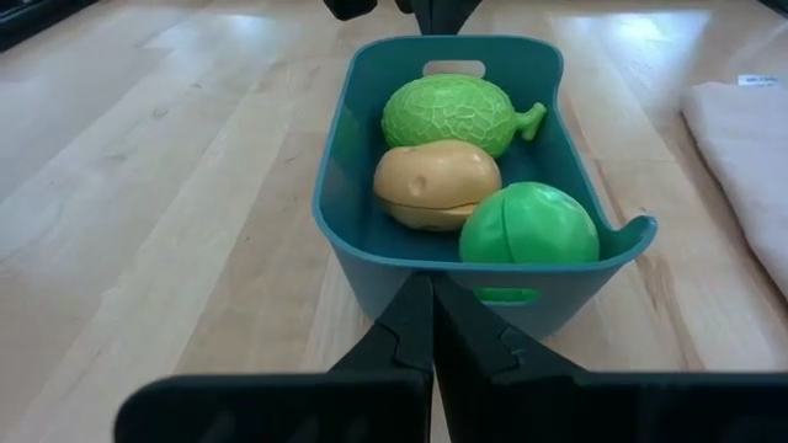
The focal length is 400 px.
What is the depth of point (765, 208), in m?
0.185
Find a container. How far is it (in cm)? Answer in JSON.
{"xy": [395, 59], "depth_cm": 21.2}
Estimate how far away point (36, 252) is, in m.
0.192
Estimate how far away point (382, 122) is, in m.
0.216
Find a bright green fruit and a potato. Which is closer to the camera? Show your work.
Bright green fruit: pixel (450, 106), depth ≈ 19.4 cm
Potato: pixel (438, 176), depth ≈ 16.9 cm
Comparison: 16.9 < 19.4
Closer: potato
